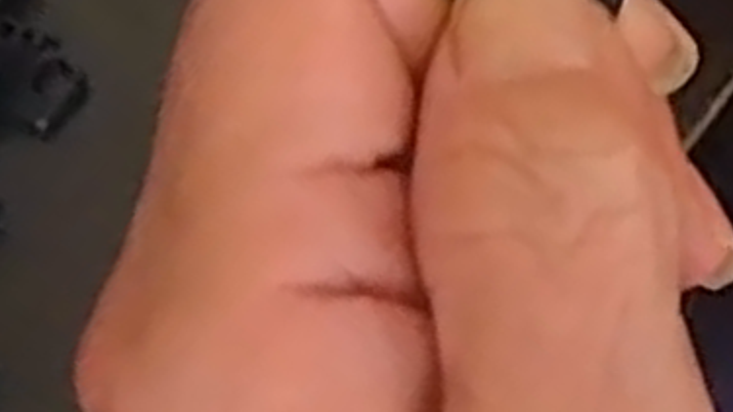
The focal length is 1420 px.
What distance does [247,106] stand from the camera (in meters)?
0.12

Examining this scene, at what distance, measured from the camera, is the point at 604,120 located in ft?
0.39

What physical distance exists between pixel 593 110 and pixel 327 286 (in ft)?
0.09

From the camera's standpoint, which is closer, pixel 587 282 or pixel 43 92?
pixel 587 282

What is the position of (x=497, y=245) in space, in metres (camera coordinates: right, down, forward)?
(0.010, 0.003, 0.113)

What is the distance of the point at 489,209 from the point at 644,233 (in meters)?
0.01

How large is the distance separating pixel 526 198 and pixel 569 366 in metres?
0.01

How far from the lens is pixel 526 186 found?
0.11 metres

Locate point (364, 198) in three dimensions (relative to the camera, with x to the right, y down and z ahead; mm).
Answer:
(0, -1, 122)

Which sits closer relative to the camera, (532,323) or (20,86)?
(532,323)

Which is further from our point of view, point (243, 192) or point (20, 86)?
point (20, 86)

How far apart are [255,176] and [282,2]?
0.055ft

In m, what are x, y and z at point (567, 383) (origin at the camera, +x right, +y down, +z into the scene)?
(0.015, 0.014, 0.108)

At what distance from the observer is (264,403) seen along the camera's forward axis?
112 millimetres

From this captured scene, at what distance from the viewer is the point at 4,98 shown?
0.20 m

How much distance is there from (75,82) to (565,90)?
0.333 ft

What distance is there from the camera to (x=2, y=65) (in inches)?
7.81

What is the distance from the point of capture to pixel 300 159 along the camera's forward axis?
0.390 ft

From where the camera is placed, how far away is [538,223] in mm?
112

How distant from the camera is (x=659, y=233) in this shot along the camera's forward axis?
0.378 feet
